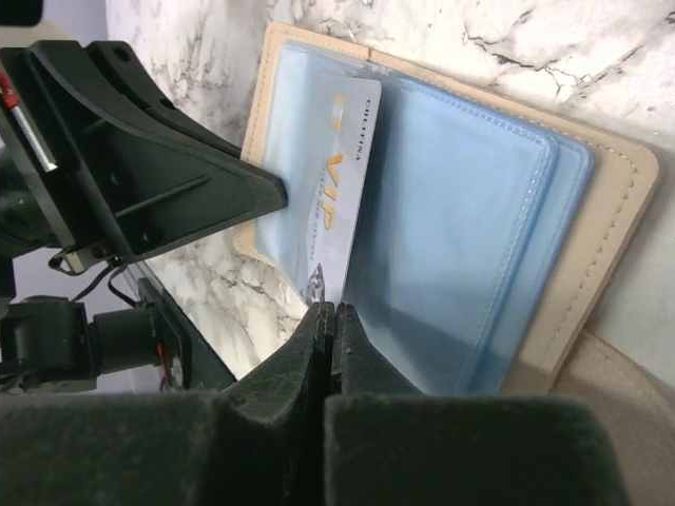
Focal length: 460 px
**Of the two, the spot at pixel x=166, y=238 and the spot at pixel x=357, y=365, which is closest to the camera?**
the spot at pixel x=357, y=365

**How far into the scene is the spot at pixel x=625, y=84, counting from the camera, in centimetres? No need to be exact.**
~9cm

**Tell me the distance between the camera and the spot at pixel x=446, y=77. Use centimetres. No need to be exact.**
~13cm

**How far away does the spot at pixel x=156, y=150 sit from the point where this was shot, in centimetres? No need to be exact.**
~20cm

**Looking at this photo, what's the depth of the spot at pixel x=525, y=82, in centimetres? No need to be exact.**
~11cm

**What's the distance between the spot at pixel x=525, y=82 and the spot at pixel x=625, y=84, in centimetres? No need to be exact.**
~2cm

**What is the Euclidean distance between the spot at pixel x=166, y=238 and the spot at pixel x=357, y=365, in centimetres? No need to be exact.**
~16cm

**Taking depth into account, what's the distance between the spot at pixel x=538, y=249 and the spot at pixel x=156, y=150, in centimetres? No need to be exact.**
~17cm

